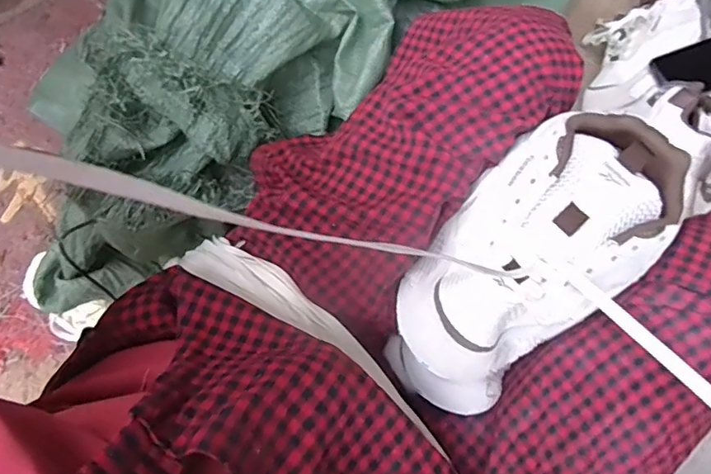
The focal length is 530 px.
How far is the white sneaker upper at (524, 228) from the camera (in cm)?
37.1
